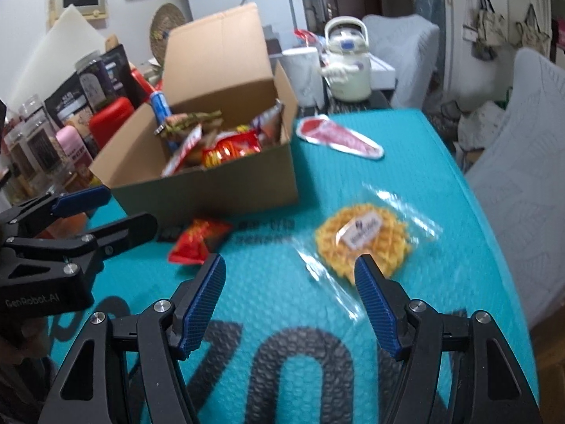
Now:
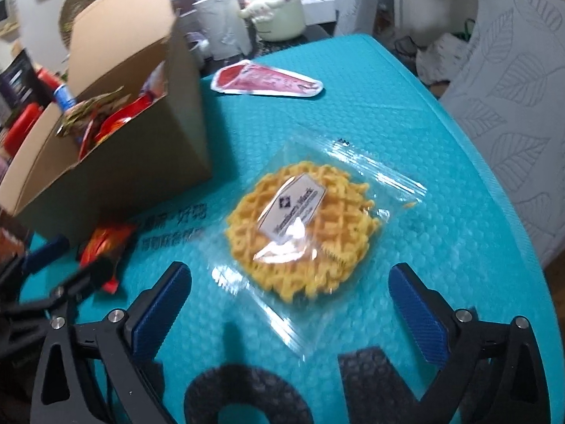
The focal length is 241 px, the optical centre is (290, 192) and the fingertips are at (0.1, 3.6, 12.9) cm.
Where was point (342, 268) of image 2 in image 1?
[388, 267]
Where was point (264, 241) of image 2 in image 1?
[343, 246]
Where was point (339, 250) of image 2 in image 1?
[387, 257]
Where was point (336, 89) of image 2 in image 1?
[392, 155]
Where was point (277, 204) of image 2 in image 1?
[354, 225]
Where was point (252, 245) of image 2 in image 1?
[335, 247]
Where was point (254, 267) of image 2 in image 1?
[335, 261]
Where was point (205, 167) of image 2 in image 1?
[295, 196]
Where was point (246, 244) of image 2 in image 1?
[330, 247]
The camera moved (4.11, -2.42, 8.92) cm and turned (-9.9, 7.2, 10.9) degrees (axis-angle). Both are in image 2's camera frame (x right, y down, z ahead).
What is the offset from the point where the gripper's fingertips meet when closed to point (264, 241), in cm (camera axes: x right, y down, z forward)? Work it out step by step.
In image 1: (343, 246)
Lens distortion: too large to triangulate
Estimated depth ≈ 13.8 cm
Right of the camera = (x − centre x) × depth ÷ focal length = (264 − 290) × 13.8 ÷ 241 = -1.5 cm
Down from the camera = (y − centre y) × depth ÷ focal length = (241 − 192) × 13.8 ÷ 241 = 2.8 cm
From the fingertips = (right, down, depth) − fingertips = (-1.5, 2.8, 13.8) − (0.1, 3.6, 12.9) = (-1.6, -0.8, 0.9) cm
Between the fingers? maybe
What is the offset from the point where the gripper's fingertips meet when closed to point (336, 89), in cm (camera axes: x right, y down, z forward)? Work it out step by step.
In image 1: (392, 155)
Lens distortion: too large to triangulate
Estimated depth ≈ 24.1 cm
Right of the camera ≈ 5.0 cm
Down from the camera ≈ -11.2 cm
From the fingertips = (right, down, depth) − fingertips = (5.0, -11.2, 24.1) − (0.1, 3.6, 12.9) = (4.9, -14.8, 11.2) cm
Between the fingers? no
